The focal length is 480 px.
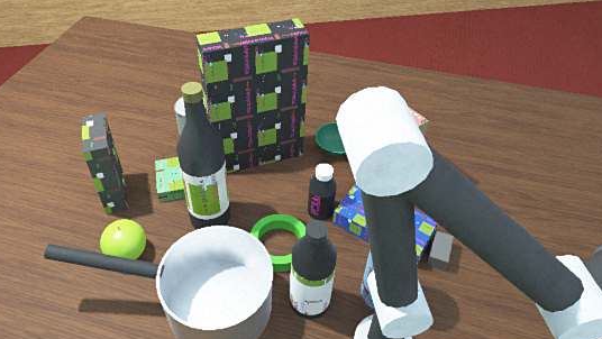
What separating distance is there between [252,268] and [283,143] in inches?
10.69

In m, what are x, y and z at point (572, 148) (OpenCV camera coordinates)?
(0.584, -0.047, 1.065)

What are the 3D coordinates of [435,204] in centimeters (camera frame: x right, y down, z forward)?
(11.5, 3.0, 42.4)

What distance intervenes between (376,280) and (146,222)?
48.3cm

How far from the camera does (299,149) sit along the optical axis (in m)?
1.001

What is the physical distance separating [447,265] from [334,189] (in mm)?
225

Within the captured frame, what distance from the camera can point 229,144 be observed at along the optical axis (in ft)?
3.010

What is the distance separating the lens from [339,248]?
0.863 metres

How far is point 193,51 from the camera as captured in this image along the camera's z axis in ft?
4.191

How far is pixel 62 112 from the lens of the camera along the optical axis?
3.548 feet

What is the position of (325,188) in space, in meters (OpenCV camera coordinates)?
(0.041, 0.031, 0.842)

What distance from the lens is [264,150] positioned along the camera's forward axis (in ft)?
3.168

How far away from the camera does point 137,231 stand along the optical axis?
0.797m

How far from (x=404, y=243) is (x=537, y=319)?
430 millimetres

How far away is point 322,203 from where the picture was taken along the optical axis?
2.841 ft

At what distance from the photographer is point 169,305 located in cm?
76.1

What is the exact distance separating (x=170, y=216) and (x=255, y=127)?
0.762 ft
